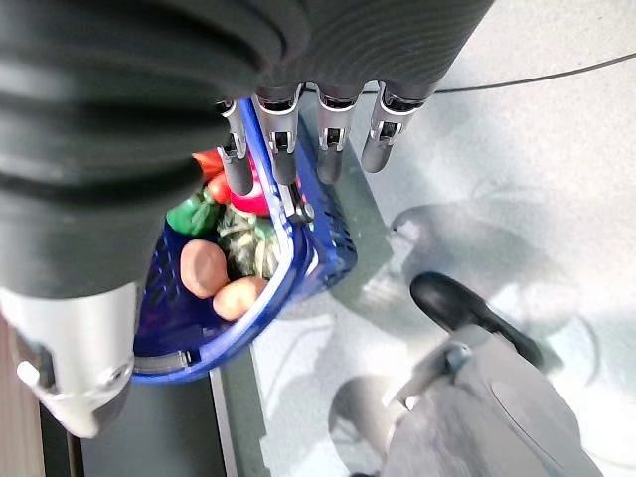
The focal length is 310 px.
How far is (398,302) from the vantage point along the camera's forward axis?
596mm

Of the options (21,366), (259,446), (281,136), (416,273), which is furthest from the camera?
(259,446)

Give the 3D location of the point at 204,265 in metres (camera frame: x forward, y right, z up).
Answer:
(0.497, -0.159, -0.020)

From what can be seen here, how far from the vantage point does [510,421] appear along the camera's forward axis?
169 mm

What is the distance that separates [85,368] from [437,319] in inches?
20.70

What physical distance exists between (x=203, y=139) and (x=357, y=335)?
0.610 meters

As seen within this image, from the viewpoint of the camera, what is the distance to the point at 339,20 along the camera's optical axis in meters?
0.066

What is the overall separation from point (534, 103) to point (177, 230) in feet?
2.034

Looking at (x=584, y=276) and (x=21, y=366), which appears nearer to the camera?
(x=21, y=366)

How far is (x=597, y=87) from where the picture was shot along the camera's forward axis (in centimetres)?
48.6

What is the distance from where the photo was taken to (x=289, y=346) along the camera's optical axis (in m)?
0.693

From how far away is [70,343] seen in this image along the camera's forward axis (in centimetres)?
6.7

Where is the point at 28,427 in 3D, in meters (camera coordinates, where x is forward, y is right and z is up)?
(0.301, -0.268, -0.169)

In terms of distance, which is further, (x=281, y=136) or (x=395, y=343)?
(x=395, y=343)

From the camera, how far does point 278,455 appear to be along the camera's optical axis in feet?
2.276

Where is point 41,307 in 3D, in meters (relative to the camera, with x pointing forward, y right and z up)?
(0.061, -0.051, -0.011)

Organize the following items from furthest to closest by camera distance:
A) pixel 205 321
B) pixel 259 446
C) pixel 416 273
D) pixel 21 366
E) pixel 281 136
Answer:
pixel 259 446 → pixel 416 273 → pixel 205 321 → pixel 281 136 → pixel 21 366

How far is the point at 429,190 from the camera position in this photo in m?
0.580

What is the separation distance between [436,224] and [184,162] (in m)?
0.573

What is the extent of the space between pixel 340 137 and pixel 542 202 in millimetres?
511

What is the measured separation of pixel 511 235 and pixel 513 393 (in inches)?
16.21

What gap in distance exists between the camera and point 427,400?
18.2 centimetres
